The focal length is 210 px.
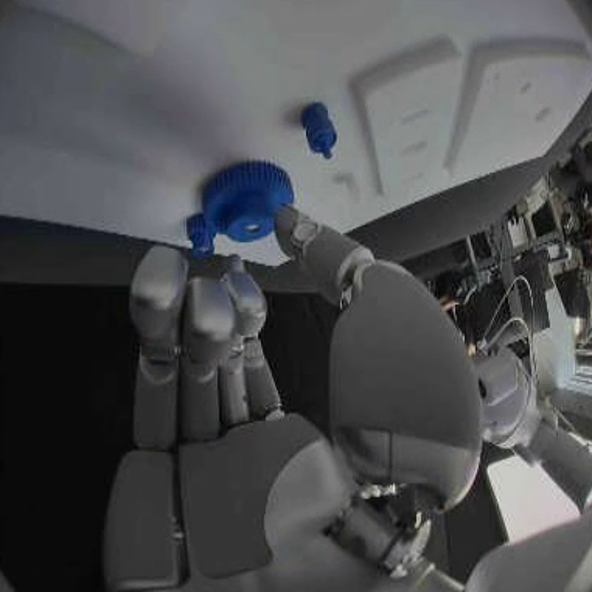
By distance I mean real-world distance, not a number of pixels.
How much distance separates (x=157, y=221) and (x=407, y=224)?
0.33m

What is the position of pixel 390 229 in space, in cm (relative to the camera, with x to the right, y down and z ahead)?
(14.8, -8.3, 30.4)

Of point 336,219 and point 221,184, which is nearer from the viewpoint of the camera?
point 221,184

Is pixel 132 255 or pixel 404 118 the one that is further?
pixel 132 255

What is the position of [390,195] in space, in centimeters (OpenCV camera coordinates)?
(9.2, -7.8, 18.3)

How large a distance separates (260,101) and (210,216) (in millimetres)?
64

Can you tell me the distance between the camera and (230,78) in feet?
0.20

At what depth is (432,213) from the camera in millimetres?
276

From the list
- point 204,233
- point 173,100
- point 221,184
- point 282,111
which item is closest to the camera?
point 173,100

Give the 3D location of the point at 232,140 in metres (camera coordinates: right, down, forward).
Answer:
(-0.031, -0.062, 0.090)

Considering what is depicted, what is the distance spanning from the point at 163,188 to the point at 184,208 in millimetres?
24

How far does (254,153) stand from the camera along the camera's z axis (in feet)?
0.34

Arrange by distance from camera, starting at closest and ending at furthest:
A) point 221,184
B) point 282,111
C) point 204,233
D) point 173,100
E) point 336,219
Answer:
point 173,100, point 282,111, point 221,184, point 204,233, point 336,219

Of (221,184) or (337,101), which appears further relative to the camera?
(221,184)

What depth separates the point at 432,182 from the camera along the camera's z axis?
0.17 m

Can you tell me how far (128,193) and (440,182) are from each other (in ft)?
0.84

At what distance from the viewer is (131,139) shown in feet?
0.21

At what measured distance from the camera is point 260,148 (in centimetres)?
10.1

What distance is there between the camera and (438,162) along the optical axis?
0.439 feet

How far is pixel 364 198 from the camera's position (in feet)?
0.59

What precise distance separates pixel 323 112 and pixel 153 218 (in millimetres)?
120

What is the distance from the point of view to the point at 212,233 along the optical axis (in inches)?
5.48

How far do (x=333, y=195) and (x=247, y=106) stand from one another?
10.3cm
